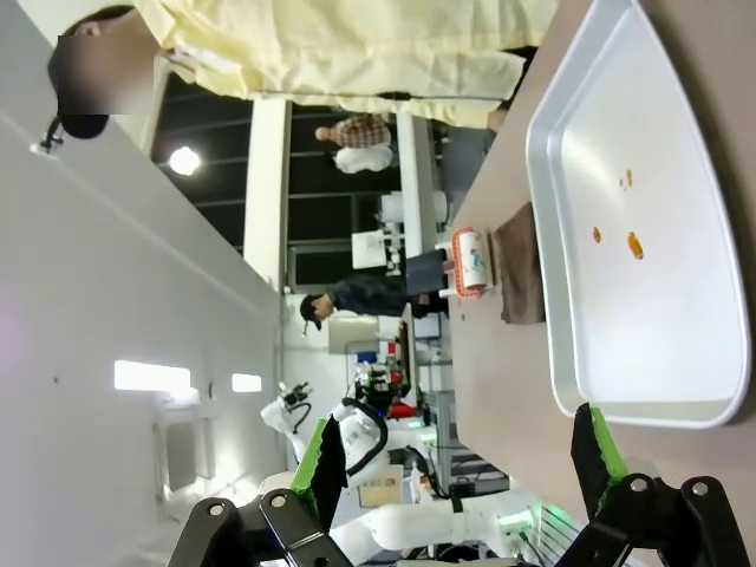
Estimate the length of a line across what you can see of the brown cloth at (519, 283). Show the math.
Actual size ≈ 15.9 cm
Edges: (513, 217), (524, 324)
Size in the image = sqrt((524 - 513)^2 + (324 - 217)^2) = 108 px
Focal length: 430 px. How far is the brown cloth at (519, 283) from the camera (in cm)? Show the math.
Depth = focal length * actual size / size in the image = 430 * 15.9 / 108 = 63.3 cm
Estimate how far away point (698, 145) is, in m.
0.21
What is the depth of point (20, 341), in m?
1.41
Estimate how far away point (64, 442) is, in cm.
160.6
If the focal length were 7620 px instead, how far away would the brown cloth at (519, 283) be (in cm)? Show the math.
Depth = focal length * actual size / size in the image = 7620 * 15.9 / 108 = 1121.8 cm
